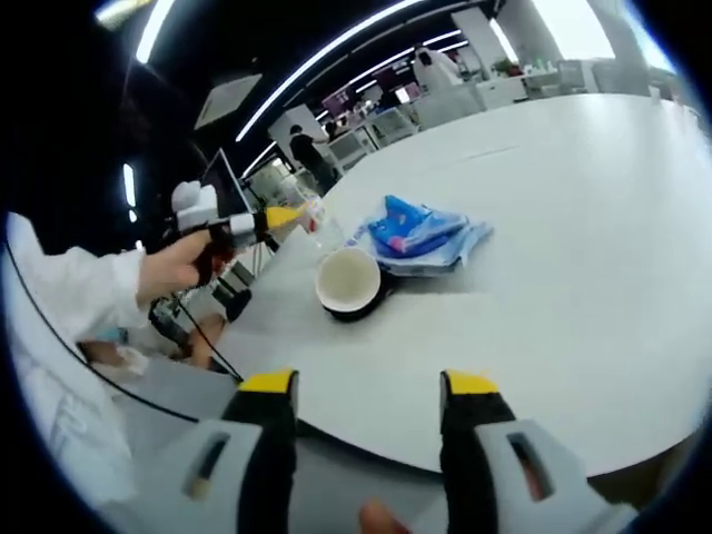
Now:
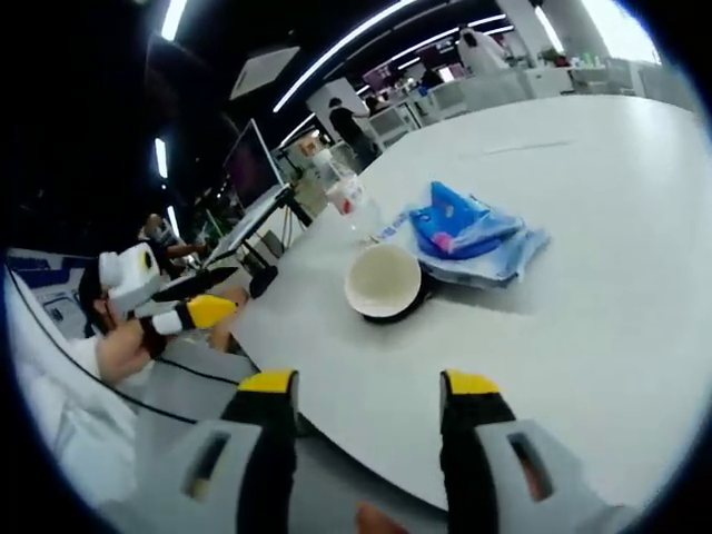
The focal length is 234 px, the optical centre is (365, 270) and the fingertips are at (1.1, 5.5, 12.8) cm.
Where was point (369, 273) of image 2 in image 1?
[336, 275]
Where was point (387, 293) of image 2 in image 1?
[352, 290]
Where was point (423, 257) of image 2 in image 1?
[381, 258]
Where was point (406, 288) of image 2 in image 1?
[368, 285]
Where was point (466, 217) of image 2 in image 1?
[416, 221]
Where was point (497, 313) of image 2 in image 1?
[448, 297]
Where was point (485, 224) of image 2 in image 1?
[431, 223]
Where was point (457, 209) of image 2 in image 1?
[409, 217]
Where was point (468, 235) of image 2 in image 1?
[418, 234]
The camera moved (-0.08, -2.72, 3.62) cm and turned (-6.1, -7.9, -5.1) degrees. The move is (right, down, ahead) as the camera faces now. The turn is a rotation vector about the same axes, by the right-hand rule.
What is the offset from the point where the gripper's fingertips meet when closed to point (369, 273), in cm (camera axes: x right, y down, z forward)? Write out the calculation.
In image 1: (336, 275)
Lens distortion: small
With the camera's turn undone = (336, 275) rotated by (6.1, 7.9, 5.1) degrees = (369, 249)
Disparity in y = 249 - 273 = -24 px
Pixels from centre = 249 - 270 = -21 px
Depth = (focal length × move down - pixels from centre × move ahead) / disparity = (234 × (-2.72) - (-21) × 3.62) / (-24) = (-636.48 - (-76.02)) / (-24) = -560.46 / (-24) = 23.4 cm
Right of the camera = (x - centre x) × depth / focal length = (369 - 365) × 23.4 / 234 = 0.4 cm
Down from the camera = (y - centre y) × depth / focal length = (273 - 270) × 23.4 / 234 = 0.3 cm
From the fingertips = (right, down, depth) - fingertips = (0.4, 0.3, 23.4) - (1.1, 5.5, 12.8) = (-0.7, -5.2, 10.6) cm
Between the fingers? no
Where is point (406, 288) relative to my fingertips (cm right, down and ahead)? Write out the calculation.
In image 1: (368, 285)
Lens distortion: small
With the camera's turn undone = (368, 285) rotated by (6.1, 7.9, 5.1) degrees = (400, 262)
Disparity in y = 262 - 288 = -26 px
Pixels from centre = 262 - 270 = -8 px
Depth = (focal length × move down - pixels from centre × move ahead) / disparity = (234 × (-2.72) - (-8) × 3.62) / (-26) = (-636.48 - (-28.96)) / (-26) = -607.52 / (-26) = 23.4 cm
Right of the camera = (x - centre x) × depth / focal length = (406 - 365) × 23.4 / 234 = 4.1 cm
Down from the camera = (y - centre y) × depth / focal length = (288 - 270) × 23.4 / 234 = 1.8 cm
From the fingertips = (right, down, depth) - fingertips = (4.1, 1.8, 23.4) - (1.1, 5.5, 12.8) = (3.0, -3.7, 10.6) cm
Between the fingers? no
